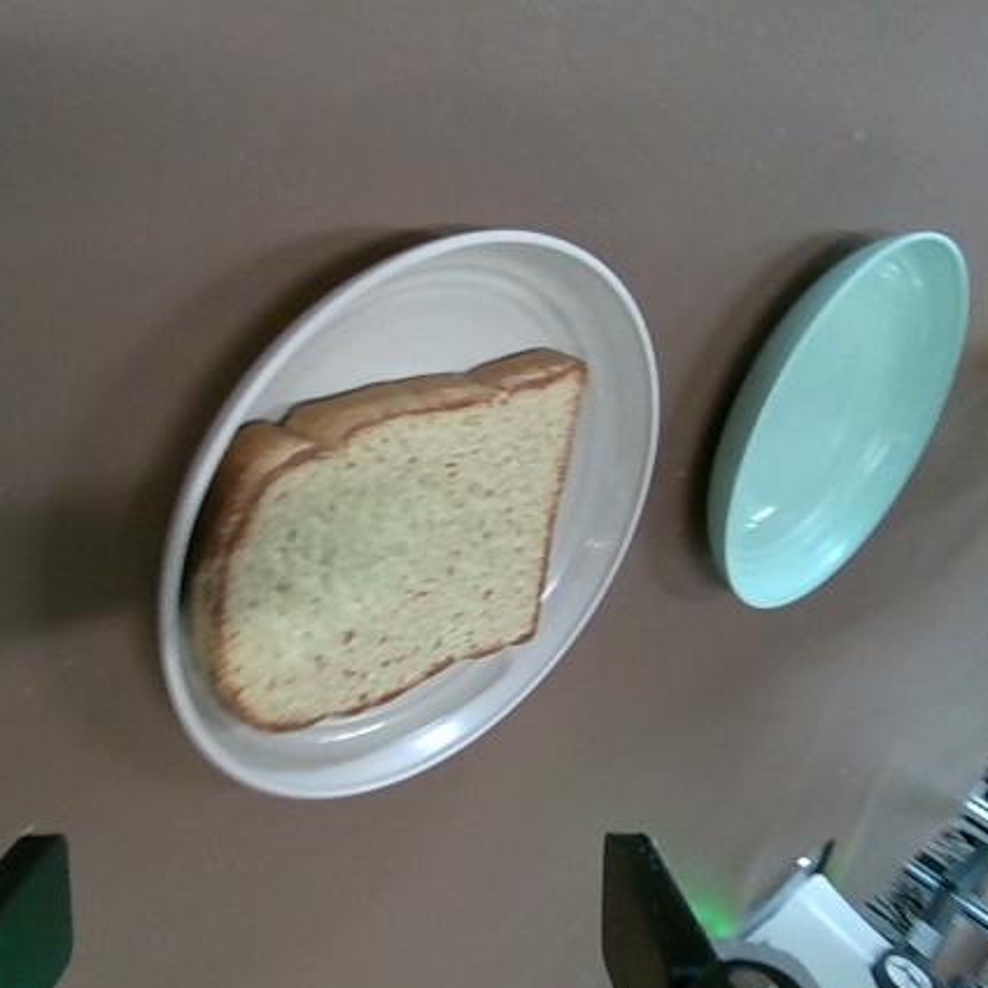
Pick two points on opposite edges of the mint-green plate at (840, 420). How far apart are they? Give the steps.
Actual size ~ 19.2 cm
Edges: (741, 599), (925, 232)
Size in pixels = sqrt((925 - 741)**2 + (599 - 232)**2) = 411 px
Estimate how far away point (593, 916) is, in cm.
59.1
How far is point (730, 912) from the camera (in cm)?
79.9
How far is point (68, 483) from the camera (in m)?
0.230
